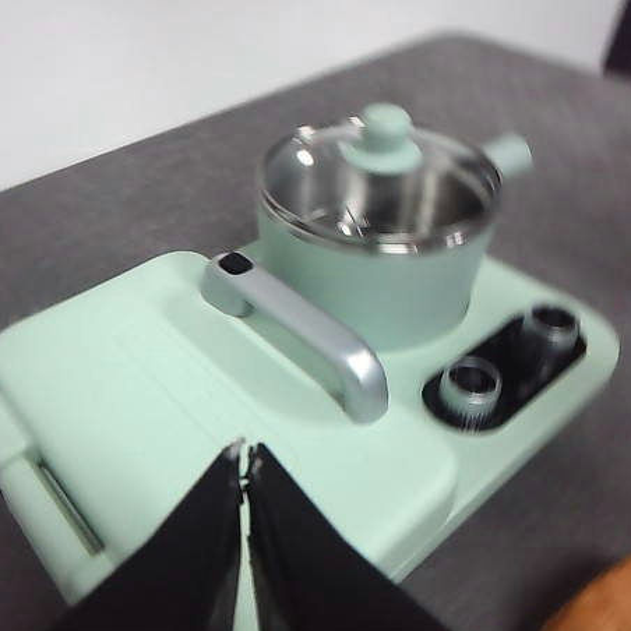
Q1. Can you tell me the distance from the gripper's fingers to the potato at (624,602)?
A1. Distance is 270 millimetres.

